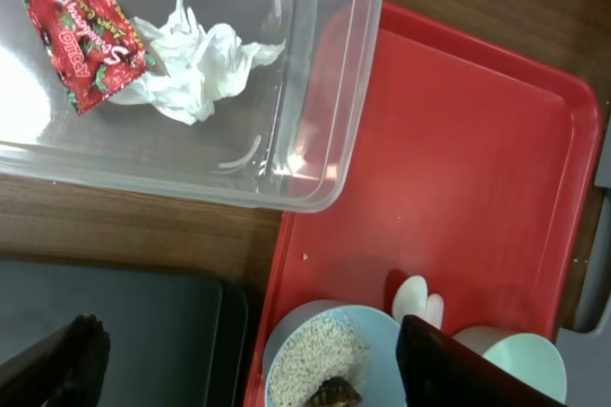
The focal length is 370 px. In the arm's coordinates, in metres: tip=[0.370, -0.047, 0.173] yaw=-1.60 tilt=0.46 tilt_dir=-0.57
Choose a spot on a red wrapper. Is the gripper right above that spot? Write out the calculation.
Red wrapper: pixel (95, 46)
Going straight down, the gripper lands at: (190, 233)
Offset right in the picture ≈ -0.058 m
Offset up in the picture ≈ 0.117 m
Picture right, in the arm's axes = (cos(yaw), sin(yaw)) = (cos(-1.60), sin(-1.60)) = (-0.029, -1.000)
Picture up, in the arm's axes = (-sin(yaw), cos(yaw)) = (1.000, -0.029)
Move = offset right × picture right + offset up × picture up = -0.058 × (-0.029, -1.000) + 0.117 × (1.000, -0.029) = (0.119, 0.055) m
Goal = tip + move = (0.370, -0.047) + (0.119, 0.055) = (0.489, 0.008) m
Length of the move = √(0.119² + 0.055²) = 0.131 m
Lined up (within 0.02 m)? 0.131 ≥ 0.02, so no
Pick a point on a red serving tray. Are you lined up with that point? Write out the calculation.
Red serving tray: pixel (454, 210)
Going straight down, the gripper lands at: (190, 233)
Offset right in the picture ≈ 0.235 m
Offset up in the picture ≈ 0.015 m
Picture right, in the arm's axes = (cos(yaw), sin(yaw)) = (cos(-1.60), sin(-1.60)) = (-0.029, -1.000)
Picture up, in the arm's axes = (-sin(yaw), cos(yaw)) = (1.000, -0.029)
Move = offset right × picture right + offset up × picture up = 0.235 × (-0.029, -1.000) + 0.015 × (1.000, -0.029) = (0.008, -0.235) m
Goal = tip + move = (0.370, -0.047) + (0.008, -0.235) = (0.378, -0.282) m
Length of the move = √(0.008² + (-0.235)²) = 0.235 m
Lined up (within 0.02 m)? 0.235 ≥ 0.02, so no
